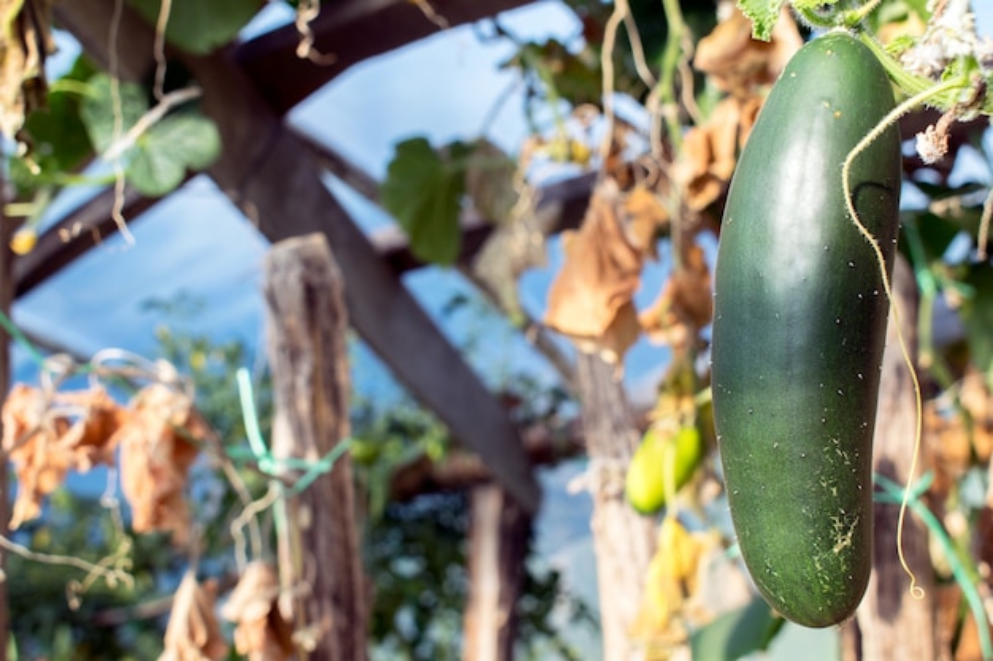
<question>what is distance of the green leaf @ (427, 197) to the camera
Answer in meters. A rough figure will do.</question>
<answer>Approximately 1.47 metres.</answer>
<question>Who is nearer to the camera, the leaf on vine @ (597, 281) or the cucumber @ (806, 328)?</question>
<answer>The cucumber.</answer>
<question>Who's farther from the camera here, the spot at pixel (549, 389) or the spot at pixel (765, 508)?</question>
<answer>The spot at pixel (549, 389).</answer>
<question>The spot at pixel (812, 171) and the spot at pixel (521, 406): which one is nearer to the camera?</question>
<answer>The spot at pixel (812, 171).</answer>
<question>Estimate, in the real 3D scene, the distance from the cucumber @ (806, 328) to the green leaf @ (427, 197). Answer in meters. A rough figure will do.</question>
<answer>Approximately 0.77 metres.</answer>
